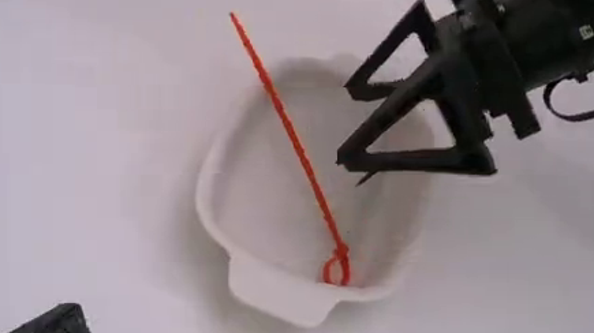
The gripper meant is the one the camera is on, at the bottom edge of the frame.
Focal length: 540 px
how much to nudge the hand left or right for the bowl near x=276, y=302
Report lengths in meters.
left by 0.039 meters

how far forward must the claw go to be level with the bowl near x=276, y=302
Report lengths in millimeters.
approx. 146 millimeters

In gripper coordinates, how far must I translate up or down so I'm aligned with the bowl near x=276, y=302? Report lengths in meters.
down by 0.132 meters

